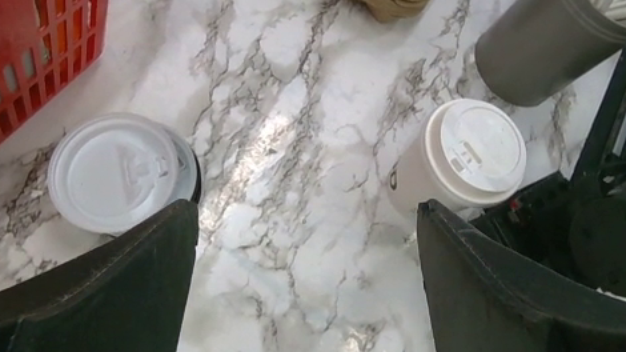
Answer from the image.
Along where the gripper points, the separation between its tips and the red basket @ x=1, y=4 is 15.6 centimetres.
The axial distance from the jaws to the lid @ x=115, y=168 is 15.8 centimetres.
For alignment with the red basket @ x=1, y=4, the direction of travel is left.
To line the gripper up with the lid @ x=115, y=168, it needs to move 15.4 centimetres left.
